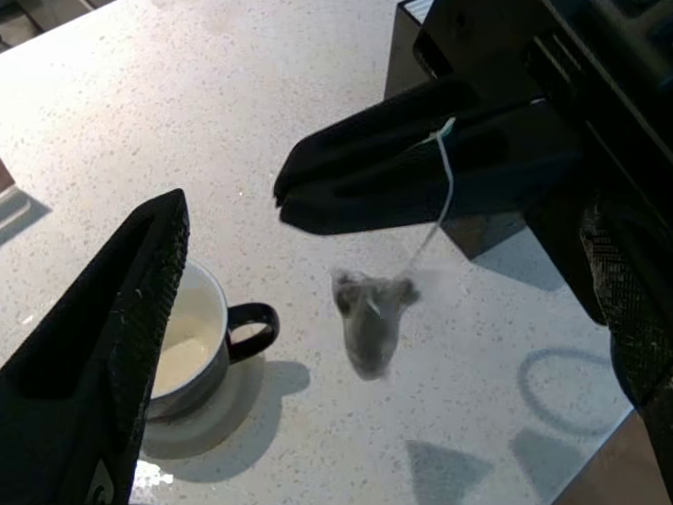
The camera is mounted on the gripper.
Q: Is the cup near <187, 351> in front of the white desk near <126, 103>, as seen from the camera? (Y/N)
A: Y.
Q: What's the camera depth reading for point <69, 30>?
A: About 586mm.
Q: Quick one: depth of point <478, 467>?
A: About 404mm.
